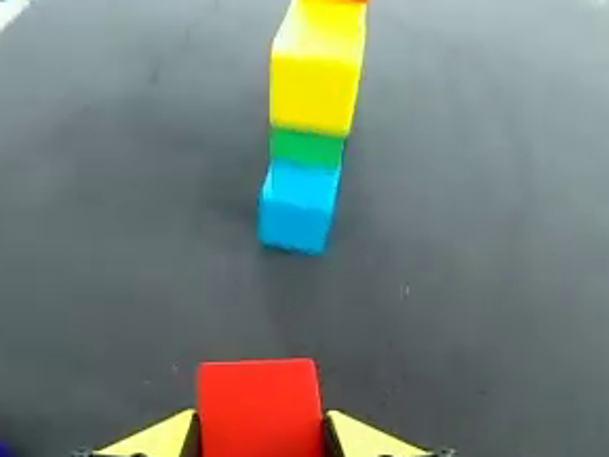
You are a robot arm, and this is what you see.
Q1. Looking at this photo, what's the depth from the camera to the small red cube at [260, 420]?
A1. roughly 101 mm

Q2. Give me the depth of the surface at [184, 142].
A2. roughly 241 mm

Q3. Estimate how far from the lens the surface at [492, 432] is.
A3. roughly 157 mm

